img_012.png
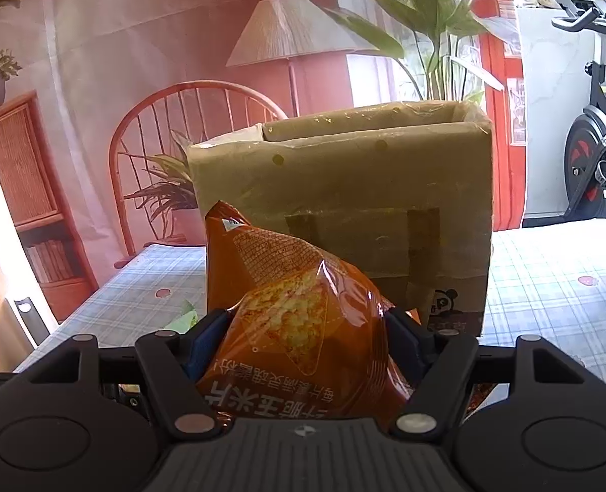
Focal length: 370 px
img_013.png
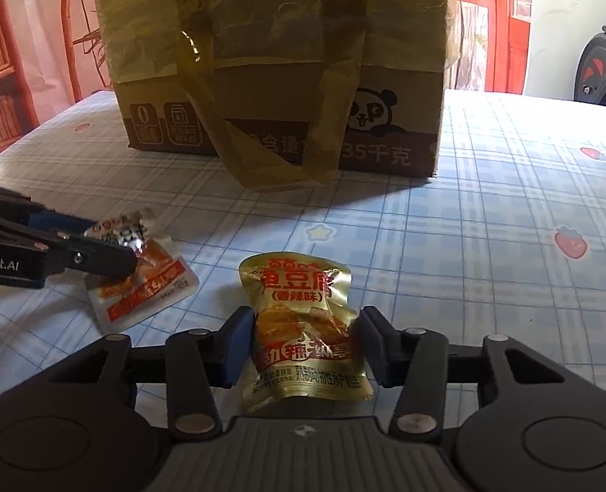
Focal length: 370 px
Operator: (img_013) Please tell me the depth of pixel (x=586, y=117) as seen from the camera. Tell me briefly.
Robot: The distance between the lens and pixel (x=586, y=117) is 344 millimeters.
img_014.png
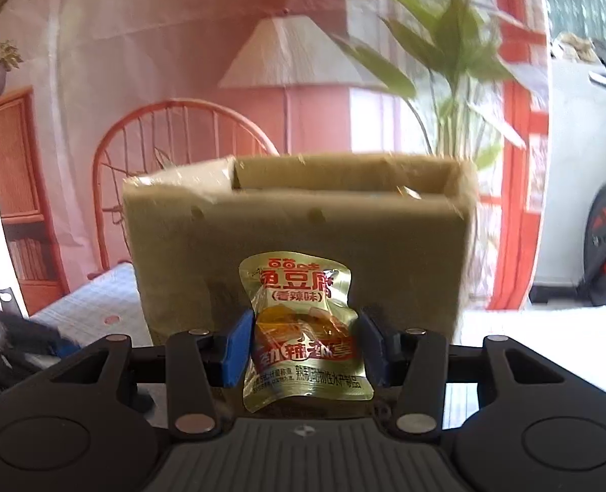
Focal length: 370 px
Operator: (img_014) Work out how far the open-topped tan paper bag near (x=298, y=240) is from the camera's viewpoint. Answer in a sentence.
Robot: The open-topped tan paper bag near (x=298, y=240) is at a depth of 243 millimeters.
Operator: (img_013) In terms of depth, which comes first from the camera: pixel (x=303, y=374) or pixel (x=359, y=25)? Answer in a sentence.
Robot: Of pixel (x=359, y=25) and pixel (x=303, y=374), the one nearer the lens is pixel (x=303, y=374).
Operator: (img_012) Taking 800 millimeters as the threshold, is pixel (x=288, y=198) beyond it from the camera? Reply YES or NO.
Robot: NO
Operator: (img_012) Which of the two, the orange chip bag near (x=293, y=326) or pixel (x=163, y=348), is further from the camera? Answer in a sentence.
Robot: Measured from the camera, the farther of the orange chip bag near (x=293, y=326) and pixel (x=163, y=348) is the orange chip bag near (x=293, y=326).
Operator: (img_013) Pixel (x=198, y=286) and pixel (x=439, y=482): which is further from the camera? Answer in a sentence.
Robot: Given pixel (x=198, y=286) and pixel (x=439, y=482), the farther one from the lens is pixel (x=198, y=286).
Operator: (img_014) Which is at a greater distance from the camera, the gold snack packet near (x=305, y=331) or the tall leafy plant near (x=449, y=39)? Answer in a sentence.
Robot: Of the gold snack packet near (x=305, y=331) and the tall leafy plant near (x=449, y=39), the one farther from the camera is the tall leafy plant.
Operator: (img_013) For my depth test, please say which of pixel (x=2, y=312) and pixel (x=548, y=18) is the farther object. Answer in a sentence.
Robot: From the camera's viewpoint, the farther of pixel (x=2, y=312) and pixel (x=548, y=18) is pixel (x=548, y=18).
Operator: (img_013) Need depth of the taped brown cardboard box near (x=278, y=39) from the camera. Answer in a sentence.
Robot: From where the picture was taken, the taped brown cardboard box near (x=278, y=39) is about 221 millimeters away.
